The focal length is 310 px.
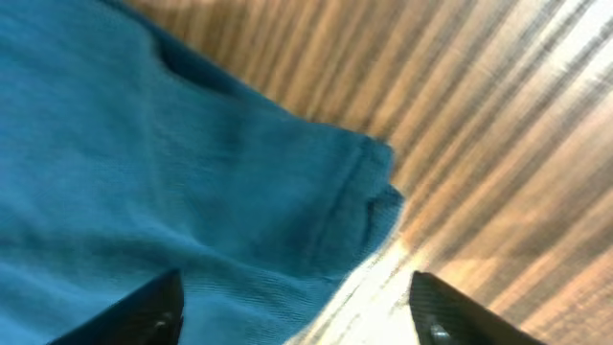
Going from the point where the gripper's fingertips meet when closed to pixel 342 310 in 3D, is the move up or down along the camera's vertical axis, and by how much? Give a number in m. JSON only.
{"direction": "down", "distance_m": 0.019}

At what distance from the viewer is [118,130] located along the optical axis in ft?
0.346

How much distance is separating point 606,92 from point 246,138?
98mm

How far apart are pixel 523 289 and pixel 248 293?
3.82 inches

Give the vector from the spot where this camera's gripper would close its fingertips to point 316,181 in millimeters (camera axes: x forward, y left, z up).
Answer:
(4, -4, 32)

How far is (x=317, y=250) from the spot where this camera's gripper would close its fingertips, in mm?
15

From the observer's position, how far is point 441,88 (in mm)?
86

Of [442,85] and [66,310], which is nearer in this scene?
[442,85]

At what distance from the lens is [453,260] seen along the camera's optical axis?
10.4cm

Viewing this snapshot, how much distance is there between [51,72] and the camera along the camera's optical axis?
102mm

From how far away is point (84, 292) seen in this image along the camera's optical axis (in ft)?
0.459

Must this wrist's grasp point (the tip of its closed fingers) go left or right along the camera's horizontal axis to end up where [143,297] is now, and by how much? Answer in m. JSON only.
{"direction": "left", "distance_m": 0.037}

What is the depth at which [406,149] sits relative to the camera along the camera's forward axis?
0.306ft

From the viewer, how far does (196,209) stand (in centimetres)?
11.0

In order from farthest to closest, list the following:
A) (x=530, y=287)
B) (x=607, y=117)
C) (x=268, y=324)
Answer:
(x=268, y=324) > (x=530, y=287) > (x=607, y=117)

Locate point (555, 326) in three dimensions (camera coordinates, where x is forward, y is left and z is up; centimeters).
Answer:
(10.7, -8.8, -5.4)

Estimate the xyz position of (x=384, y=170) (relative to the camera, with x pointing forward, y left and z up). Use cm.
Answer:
(9.6, -2.5, 0.0)

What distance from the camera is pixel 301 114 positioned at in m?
0.095

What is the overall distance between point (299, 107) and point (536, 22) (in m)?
0.064

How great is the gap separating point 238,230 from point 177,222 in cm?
2.3

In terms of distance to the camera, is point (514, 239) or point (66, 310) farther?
point (66, 310)

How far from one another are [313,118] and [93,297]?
132 mm

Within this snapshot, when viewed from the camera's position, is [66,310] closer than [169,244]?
No

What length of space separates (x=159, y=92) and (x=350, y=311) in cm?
10.4

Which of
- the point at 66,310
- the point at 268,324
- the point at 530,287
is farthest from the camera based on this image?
the point at 66,310

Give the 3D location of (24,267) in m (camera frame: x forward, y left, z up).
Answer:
(0.141, 0.128, -0.044)

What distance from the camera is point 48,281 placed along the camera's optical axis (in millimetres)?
141
